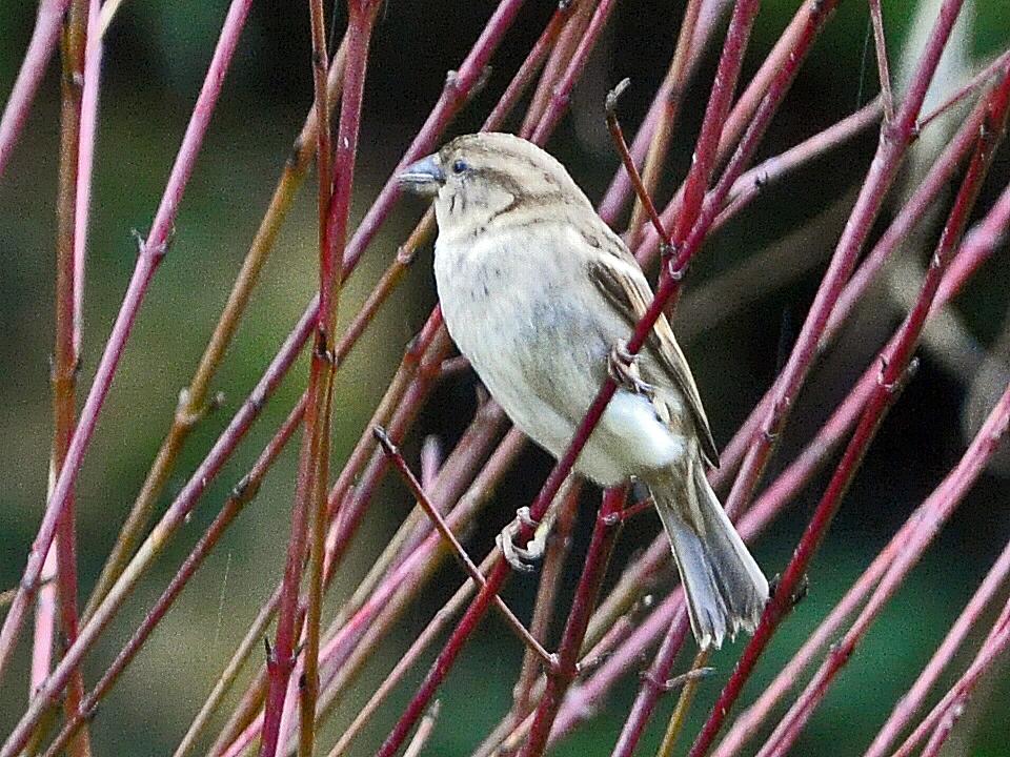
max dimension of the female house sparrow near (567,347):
14.0 cm
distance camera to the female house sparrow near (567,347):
55.3 cm
